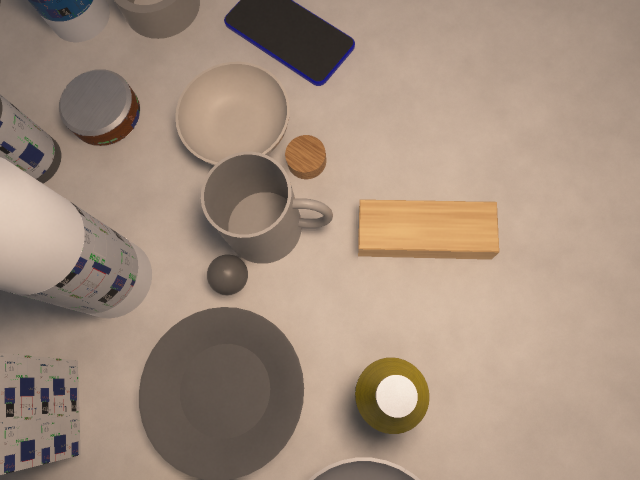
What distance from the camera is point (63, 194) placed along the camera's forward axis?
62.3 cm

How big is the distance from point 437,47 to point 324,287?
32.0 centimetres

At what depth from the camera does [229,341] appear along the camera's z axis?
0.56 metres

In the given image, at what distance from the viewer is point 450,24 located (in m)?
0.65

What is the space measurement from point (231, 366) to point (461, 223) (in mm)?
279

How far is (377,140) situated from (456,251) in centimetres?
16.2

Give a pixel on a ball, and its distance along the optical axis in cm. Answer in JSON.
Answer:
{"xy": [227, 274], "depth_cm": 54.3}

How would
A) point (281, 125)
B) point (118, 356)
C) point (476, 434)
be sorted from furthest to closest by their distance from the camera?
1. point (281, 125)
2. point (118, 356)
3. point (476, 434)

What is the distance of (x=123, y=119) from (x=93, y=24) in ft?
0.49

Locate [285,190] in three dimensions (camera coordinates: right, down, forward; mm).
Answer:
(-36, -52, 565)

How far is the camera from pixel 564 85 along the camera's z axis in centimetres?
62.2

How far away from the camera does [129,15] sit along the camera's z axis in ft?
2.09

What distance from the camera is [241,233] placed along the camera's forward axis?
59.3cm

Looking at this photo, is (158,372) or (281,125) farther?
(281,125)

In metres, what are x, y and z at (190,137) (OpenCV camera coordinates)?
(-0.146, -0.116, 0.609)

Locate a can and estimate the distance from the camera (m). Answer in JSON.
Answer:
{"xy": [99, 107], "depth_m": 0.610}

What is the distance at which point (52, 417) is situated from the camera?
19.89 inches

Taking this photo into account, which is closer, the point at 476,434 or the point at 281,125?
the point at 476,434

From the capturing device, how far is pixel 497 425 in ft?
1.74
